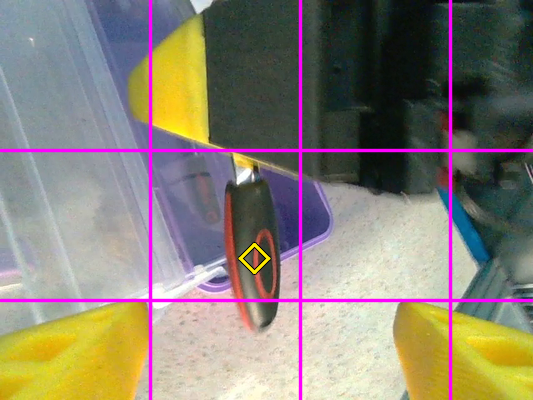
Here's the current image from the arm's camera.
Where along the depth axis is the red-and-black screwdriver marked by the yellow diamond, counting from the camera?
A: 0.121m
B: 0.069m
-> A: 0.121m
